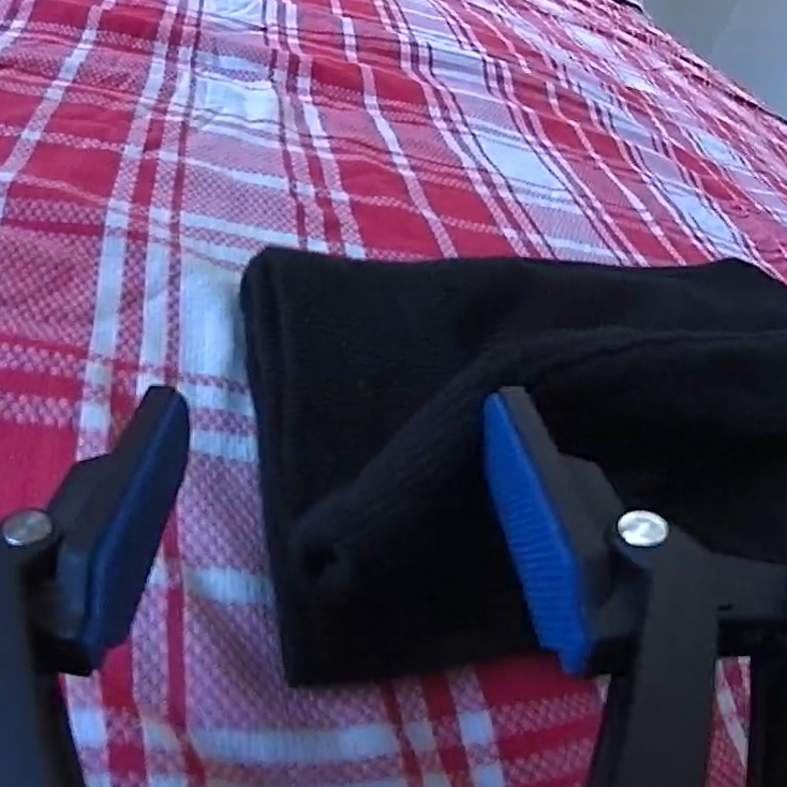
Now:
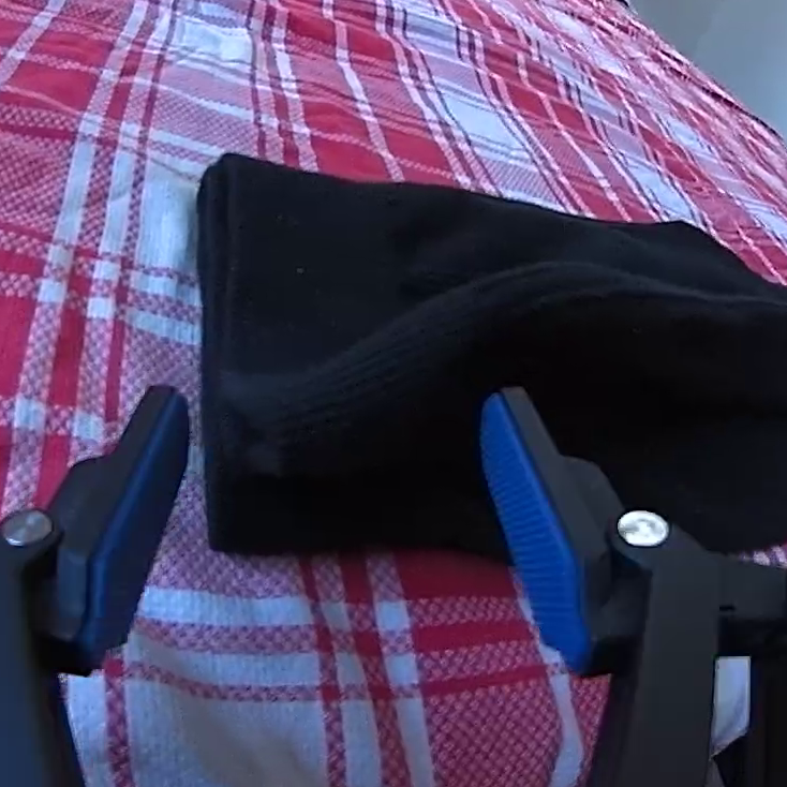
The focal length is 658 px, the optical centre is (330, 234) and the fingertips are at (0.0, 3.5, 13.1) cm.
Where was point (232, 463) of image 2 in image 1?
[302, 593]
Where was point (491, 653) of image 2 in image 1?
[575, 752]
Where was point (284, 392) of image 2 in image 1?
[342, 494]
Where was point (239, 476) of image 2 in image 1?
[310, 604]
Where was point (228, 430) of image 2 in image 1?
[295, 555]
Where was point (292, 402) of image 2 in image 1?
[350, 500]
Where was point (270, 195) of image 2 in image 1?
[322, 296]
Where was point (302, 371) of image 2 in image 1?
[359, 468]
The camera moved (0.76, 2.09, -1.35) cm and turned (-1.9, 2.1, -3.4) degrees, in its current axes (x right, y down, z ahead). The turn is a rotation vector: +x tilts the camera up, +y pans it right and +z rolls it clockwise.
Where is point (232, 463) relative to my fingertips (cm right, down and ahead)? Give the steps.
In image 1: (302, 593)
Lens distortion: too large to triangulate
Depth ≈ 13.8 cm
Right of the camera ≈ -2.2 cm
Down from the camera ≈ 5.1 cm
From the fingertips = (right, down, depth) − fingertips = (-2.2, 5.1, 13.8) − (0.0, 3.5, 13.1) = (-2.2, 1.6, 0.7) cm
If I closed now, would that point be between the fingertips? maybe
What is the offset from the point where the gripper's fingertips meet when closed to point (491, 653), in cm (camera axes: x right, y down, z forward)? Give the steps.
In image 1: (575, 752)
Lens distortion: too large to triangulate
Depth ≈ 12.9 cm
Right of the camera ≈ 3.8 cm
Down from the camera ≈ 9.9 cm
From the fingertips = (right, down, depth) − fingertips = (3.8, 9.9, 12.9) − (0.0, 3.5, 13.1) = (3.8, 6.4, -0.2) cm
If I closed now, would that point be between the fingertips? no
